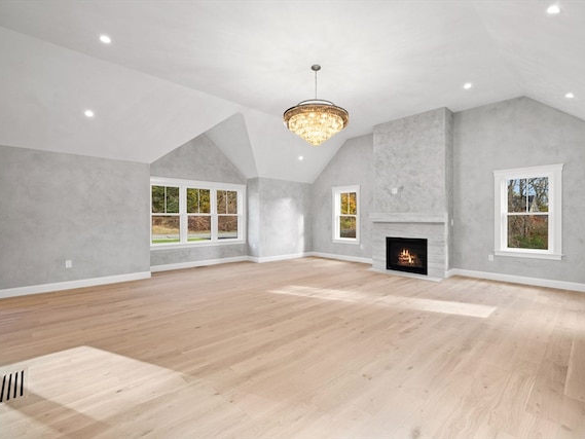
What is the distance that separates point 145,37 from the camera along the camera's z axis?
3533mm

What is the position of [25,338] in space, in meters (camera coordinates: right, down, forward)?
(-2.81, 1.26, 3.14)

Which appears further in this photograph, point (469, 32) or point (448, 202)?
point (448, 202)

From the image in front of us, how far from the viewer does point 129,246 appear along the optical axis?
5907 mm

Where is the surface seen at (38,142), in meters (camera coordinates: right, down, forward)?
(-4.19, -1.28, 4.91)

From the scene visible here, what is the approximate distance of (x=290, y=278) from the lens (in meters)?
5.91

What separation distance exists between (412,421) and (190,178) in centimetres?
681

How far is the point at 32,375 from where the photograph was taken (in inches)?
93.7

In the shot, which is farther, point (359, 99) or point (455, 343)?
point (359, 99)

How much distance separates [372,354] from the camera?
101 inches

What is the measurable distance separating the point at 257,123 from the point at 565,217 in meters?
6.08

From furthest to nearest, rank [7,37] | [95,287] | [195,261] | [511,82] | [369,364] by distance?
[195,261], [95,287], [511,82], [7,37], [369,364]

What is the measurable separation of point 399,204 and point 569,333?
3.65m

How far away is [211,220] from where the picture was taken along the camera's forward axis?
7.73 metres

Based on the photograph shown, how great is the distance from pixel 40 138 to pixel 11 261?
205 centimetres

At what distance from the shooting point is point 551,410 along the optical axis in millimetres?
1741

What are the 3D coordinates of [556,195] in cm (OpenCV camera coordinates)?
(456, -41, 465)

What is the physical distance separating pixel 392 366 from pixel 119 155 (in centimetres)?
597

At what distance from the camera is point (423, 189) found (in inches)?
227

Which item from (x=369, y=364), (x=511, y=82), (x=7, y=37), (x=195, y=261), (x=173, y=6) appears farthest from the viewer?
(x=195, y=261)

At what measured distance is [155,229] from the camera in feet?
22.5

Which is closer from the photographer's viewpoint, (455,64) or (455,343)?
(455,343)

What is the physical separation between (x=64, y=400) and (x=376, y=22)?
436 centimetres
